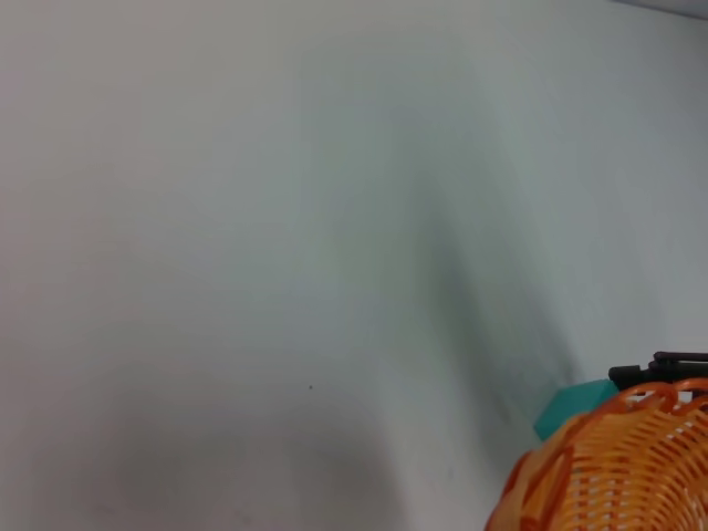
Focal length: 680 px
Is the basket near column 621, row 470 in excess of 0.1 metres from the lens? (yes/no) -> Yes.
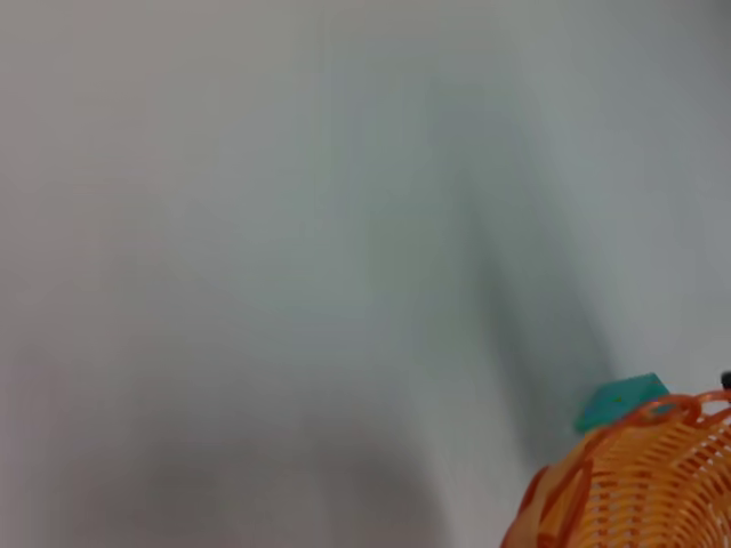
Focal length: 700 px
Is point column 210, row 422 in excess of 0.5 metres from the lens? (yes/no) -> No.
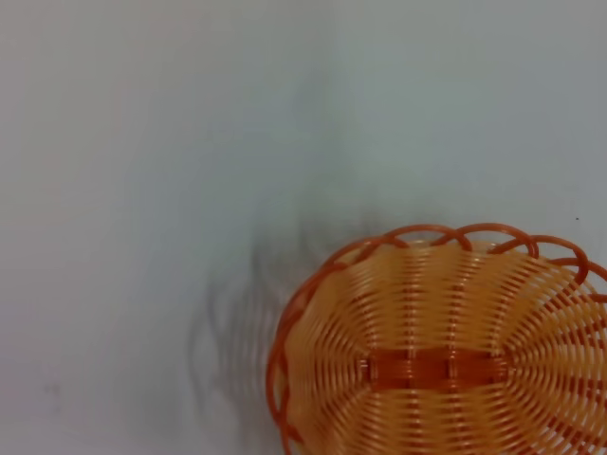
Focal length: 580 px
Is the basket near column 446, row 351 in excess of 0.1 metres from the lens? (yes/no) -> Yes.
